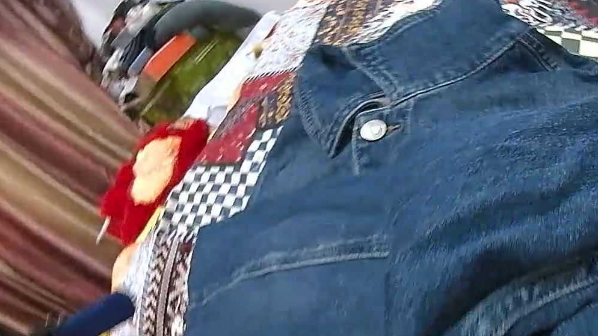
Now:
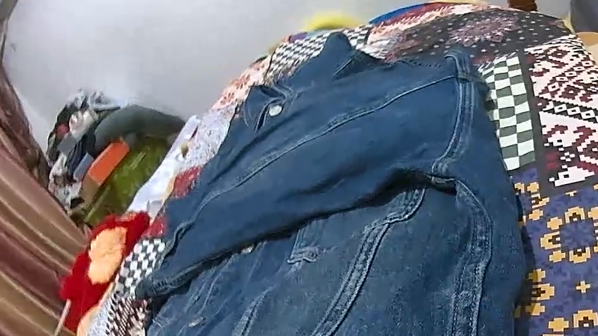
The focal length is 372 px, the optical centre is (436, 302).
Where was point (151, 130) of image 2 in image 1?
[220, 22]
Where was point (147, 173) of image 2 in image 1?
[213, 68]
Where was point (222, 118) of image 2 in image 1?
[308, 17]
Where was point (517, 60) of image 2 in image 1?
out of view
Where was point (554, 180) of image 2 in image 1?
out of view
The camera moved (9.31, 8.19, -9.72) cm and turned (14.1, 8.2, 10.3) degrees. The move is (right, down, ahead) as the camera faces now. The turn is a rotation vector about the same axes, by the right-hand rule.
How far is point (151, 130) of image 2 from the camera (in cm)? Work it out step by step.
Same point in image 1: (220, 22)
Lens distortion: too large to triangulate
Estimated depth ≈ 123.8 cm
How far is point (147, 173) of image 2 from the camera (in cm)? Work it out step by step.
Same point in image 1: (213, 68)
Lens distortion: too large to triangulate
Estimated depth ≈ 127.7 cm
